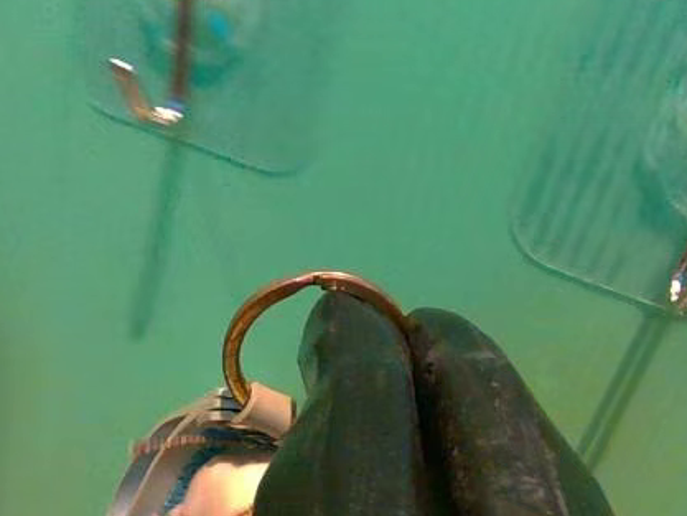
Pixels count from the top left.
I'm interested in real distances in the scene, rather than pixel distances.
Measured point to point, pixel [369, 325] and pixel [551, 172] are 2 inches apart.
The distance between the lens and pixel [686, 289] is 4 inches.
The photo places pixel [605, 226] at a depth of 4 inches.
